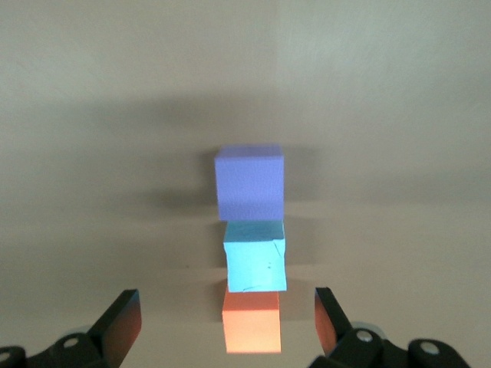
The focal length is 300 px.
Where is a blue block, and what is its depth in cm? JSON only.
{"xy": [249, 172], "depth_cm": 25.4}
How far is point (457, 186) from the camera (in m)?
0.31
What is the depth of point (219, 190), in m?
0.26
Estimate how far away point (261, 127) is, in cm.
30.0
